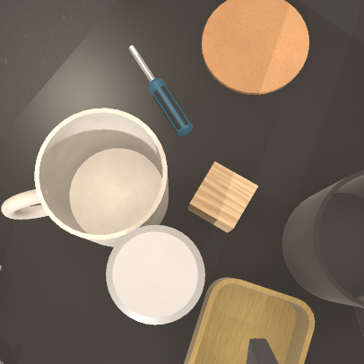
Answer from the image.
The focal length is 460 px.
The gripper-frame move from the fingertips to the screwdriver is 2.1 centimeters right, 5.9 centimeters up and 23.9 centimeters forward.
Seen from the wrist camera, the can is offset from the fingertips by 1.4 centimeters right.
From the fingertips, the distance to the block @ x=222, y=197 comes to 18.7 centimeters.
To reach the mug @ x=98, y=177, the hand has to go left.
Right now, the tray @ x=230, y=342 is 20.2 centimeters from the gripper tips.
